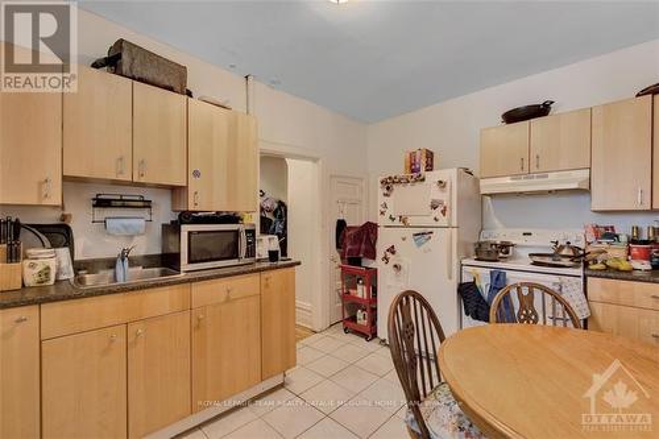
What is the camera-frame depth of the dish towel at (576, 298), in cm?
205.3
